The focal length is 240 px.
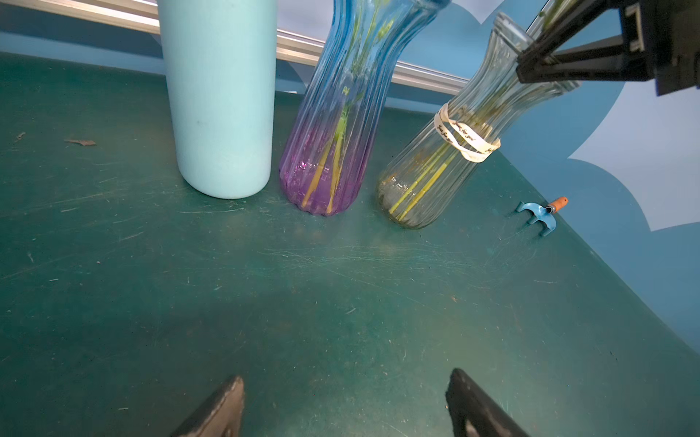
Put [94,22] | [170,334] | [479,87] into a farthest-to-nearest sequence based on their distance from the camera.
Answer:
[94,22] → [479,87] → [170,334]

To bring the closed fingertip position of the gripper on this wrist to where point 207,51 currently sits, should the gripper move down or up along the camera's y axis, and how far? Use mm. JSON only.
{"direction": "up", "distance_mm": 166}

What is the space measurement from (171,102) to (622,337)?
67.1cm

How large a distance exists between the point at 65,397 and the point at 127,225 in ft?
0.405

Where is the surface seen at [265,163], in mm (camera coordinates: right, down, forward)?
(-88, -71, 267)

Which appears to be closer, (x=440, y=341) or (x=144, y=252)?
(x=144, y=252)

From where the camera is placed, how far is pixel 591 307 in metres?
0.408

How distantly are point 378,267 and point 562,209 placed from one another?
1.805ft

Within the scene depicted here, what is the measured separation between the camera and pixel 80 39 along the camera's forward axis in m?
0.299

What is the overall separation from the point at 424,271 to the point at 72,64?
0.496 metres

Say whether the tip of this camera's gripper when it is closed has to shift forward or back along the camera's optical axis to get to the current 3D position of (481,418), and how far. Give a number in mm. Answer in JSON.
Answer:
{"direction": "back", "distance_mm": 26}

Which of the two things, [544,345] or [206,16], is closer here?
[206,16]

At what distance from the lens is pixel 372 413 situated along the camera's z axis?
208 mm

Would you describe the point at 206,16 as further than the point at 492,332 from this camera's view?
No

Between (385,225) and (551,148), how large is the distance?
20.35 inches

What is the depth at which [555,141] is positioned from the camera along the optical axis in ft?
1.845

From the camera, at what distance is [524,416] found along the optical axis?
258 millimetres

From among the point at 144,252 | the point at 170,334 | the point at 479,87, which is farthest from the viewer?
the point at 479,87

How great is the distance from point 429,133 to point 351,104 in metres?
0.106

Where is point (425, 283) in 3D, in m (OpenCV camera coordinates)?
(0.099, 0.059, 0.306)

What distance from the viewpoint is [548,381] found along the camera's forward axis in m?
0.293

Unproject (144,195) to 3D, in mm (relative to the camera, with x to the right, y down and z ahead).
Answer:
(-197, -35, 239)

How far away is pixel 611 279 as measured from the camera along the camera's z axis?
48.9 cm

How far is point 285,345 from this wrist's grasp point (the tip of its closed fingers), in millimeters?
134

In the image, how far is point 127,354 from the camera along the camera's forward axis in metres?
0.173

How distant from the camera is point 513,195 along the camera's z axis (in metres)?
0.528

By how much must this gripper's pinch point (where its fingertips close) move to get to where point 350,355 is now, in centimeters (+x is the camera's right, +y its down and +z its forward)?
(0.4, 5.5, 13.2)
